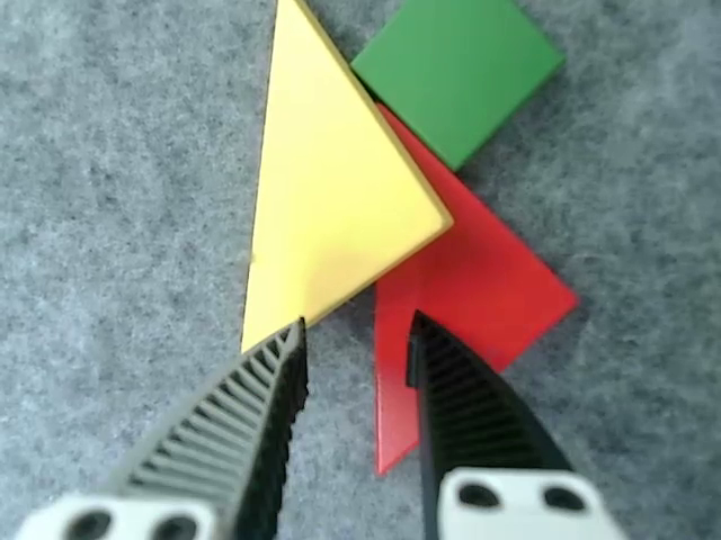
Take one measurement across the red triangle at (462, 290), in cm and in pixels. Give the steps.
Actual size ≈ 4.7 cm
Endpoints: (376, 289), (573, 293)
Apparent size = √((573 − 376)² + (293 − 289)²) = 197 px
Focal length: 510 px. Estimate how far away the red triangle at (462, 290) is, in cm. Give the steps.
Depth = focal length × actual size / apparent size = 510 × 4.7 / 197 = 12.2 cm
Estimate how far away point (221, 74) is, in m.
0.132
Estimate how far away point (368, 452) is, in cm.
14.2
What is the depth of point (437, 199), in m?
0.113
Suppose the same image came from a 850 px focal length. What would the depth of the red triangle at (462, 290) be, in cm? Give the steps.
Depth = focal length × actual size / apparent size = 850 × 4.7 / 197 = 20.3 cm
